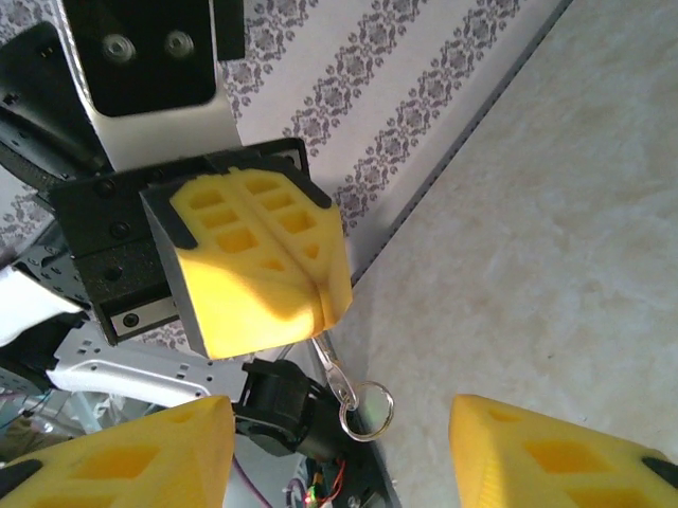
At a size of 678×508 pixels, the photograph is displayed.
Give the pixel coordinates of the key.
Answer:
(334,365)

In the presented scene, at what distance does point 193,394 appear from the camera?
0.419 meters

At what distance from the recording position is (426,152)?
0.743 m

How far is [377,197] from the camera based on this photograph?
2.469 ft

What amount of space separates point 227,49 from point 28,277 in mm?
227

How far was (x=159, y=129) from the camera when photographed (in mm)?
149

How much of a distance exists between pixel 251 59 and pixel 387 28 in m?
0.222

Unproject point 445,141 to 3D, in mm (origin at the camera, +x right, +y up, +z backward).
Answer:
(190, 209, -743)

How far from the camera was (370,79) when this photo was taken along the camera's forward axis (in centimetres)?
68.3

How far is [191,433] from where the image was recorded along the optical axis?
0.072 meters

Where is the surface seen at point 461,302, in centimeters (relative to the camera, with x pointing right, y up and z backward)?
(14.0, -5.0, -47.7)

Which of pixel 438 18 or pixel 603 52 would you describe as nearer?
pixel 603 52

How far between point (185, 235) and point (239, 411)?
13.72 inches

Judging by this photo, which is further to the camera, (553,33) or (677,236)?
(553,33)

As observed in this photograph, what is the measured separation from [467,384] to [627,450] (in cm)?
35.9

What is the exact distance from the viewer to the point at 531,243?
435 mm

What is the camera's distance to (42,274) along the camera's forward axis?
10.21 inches

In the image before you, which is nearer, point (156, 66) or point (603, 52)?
point (156, 66)
